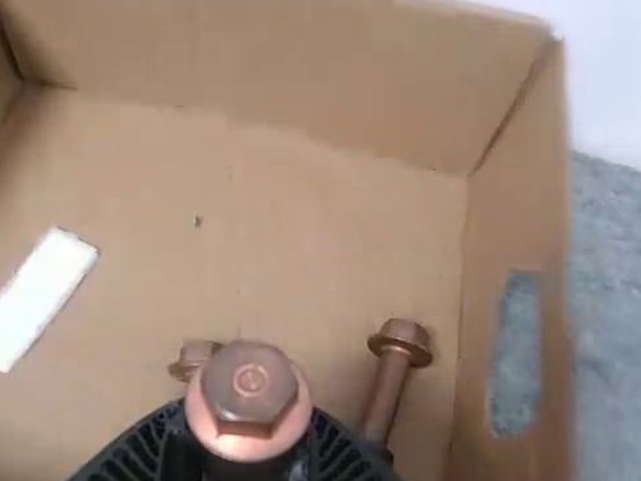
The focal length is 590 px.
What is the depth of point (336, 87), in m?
0.211
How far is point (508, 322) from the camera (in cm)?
18.1
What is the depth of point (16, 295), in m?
0.195
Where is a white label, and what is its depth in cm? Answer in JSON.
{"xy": [30, 298], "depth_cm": 19.6}
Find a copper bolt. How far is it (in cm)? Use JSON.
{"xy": [245, 394], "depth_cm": 10.5}
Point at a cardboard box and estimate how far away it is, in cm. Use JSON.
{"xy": [240, 198], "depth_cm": 22.4}
